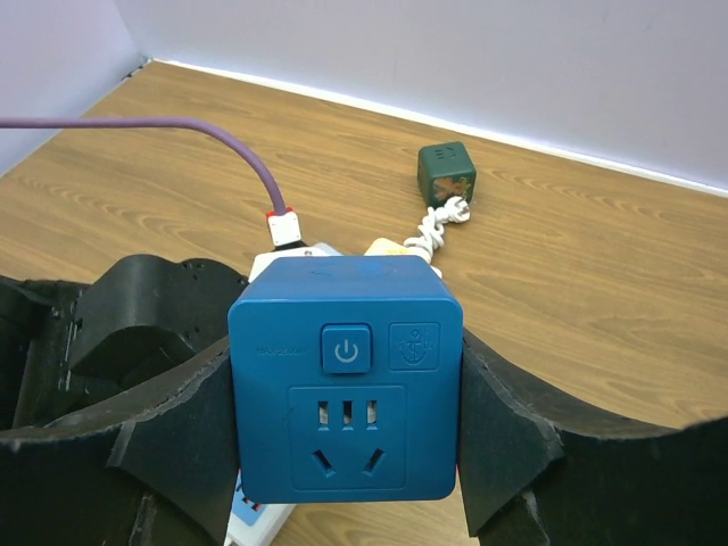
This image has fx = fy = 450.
**Question:** From this photo, how wide is the blue plug at pixel x=347, y=341? Give it in meters.
**Answer:** 0.057 meters

**Question:** How much jaw opening does the dark green cube plug at pixel x=446, y=170 require? Give it in meters.
**Answer:** 0.069 meters

